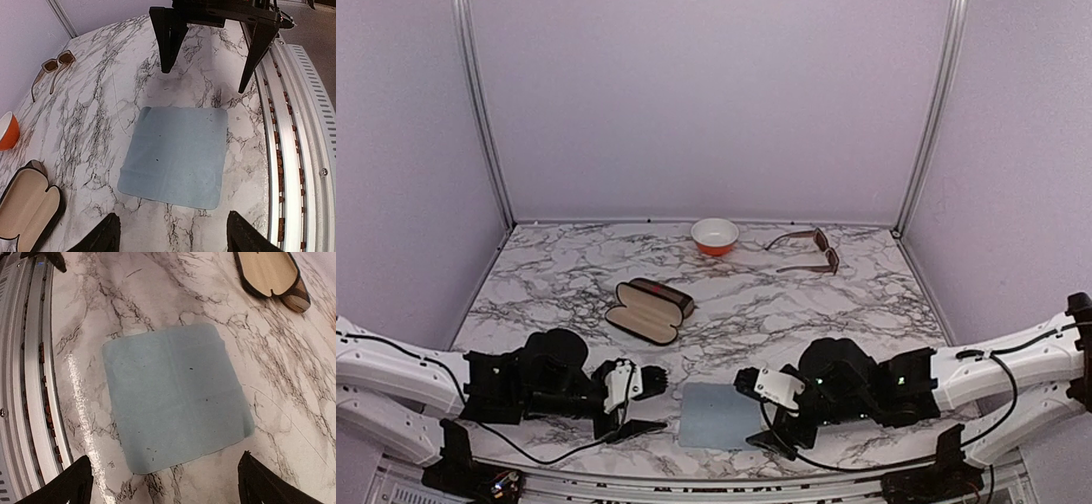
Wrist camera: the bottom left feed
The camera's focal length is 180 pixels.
**Question:** Right or left: which way to slide the gripper toward the flat blue cloth at [176, 403]?
**Answer:** right

